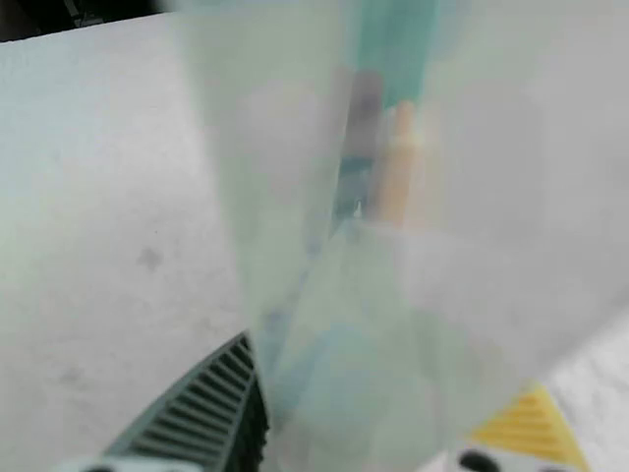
| camera depth of the spot at [401, 258] (meters) | 0.21 |
| the spot at [18, 424] or the spot at [434, 157] nearer camera | spot at [18, 424] |
| camera proximity the spot at [194, 408] vs the spot at [59, 261] | spot at [194, 408] |
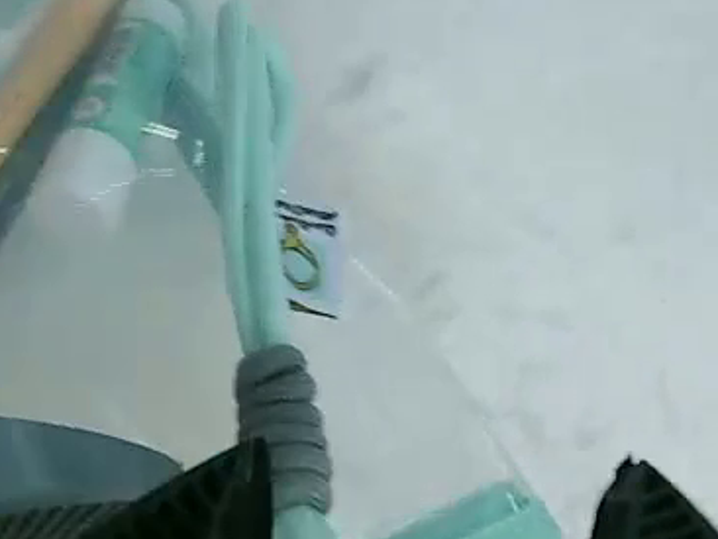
| camera depth of the wooden pencil near [10, 112] (meters) | 0.23 |
| the white-and-teal tube near [128, 73] or the spot at [666, 322] nearer camera | white-and-teal tube near [128, 73] |
